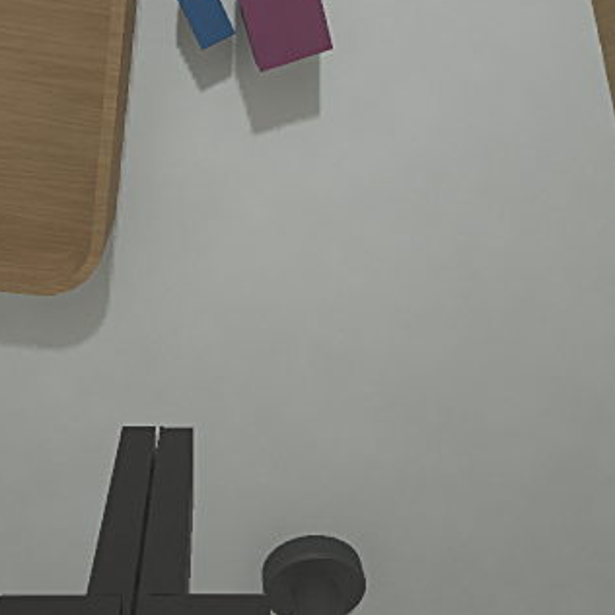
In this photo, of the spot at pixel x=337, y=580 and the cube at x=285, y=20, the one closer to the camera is the cube at x=285, y=20.
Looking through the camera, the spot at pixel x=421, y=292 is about 46 cm away.
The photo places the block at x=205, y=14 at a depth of 31 cm.
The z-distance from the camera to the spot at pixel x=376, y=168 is 40 cm.
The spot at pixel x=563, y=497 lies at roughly 58 cm from the camera.
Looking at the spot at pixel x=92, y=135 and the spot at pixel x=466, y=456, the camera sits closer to the spot at pixel x=92, y=135.
